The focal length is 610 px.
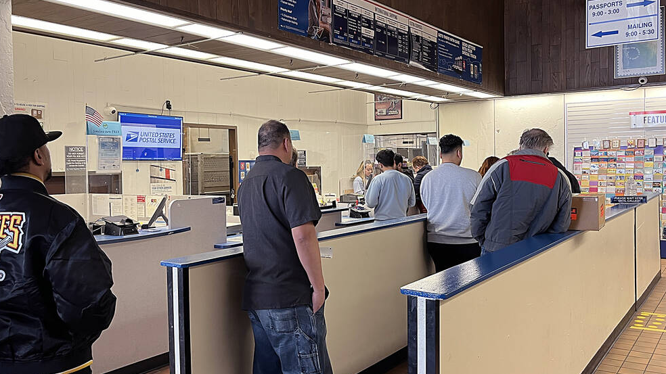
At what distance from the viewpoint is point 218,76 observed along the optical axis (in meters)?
9.73

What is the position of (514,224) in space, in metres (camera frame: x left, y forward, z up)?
(-1.11, 3.77, -0.23)

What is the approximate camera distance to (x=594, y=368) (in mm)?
4295

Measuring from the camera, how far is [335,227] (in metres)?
6.95

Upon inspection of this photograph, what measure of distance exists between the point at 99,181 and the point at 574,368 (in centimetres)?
464

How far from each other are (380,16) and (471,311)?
15.0ft

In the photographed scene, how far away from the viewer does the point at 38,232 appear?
5.96 ft

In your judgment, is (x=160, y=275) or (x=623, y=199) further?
(x=623, y=199)

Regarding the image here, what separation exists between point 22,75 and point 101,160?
1635 mm

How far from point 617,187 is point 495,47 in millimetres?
2752

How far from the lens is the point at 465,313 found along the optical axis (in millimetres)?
2252

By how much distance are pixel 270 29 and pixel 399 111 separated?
9.29m

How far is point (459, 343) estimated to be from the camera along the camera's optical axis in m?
2.22

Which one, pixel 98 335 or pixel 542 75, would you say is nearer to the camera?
pixel 98 335

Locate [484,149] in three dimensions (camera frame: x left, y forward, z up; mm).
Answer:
(-2500, 10087, 625)

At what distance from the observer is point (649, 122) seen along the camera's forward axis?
8.82 metres

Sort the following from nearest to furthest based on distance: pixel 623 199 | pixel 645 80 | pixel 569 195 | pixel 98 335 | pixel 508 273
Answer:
pixel 98 335 → pixel 508 273 → pixel 569 195 → pixel 623 199 → pixel 645 80

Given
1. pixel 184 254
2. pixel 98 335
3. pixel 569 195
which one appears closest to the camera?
pixel 98 335

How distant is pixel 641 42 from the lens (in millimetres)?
8220

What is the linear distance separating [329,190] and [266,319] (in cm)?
948

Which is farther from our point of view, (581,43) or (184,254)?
(581,43)

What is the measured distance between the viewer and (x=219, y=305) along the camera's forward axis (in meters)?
2.85

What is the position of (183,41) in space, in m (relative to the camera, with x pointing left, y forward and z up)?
(1.17, 4.72, 1.14)
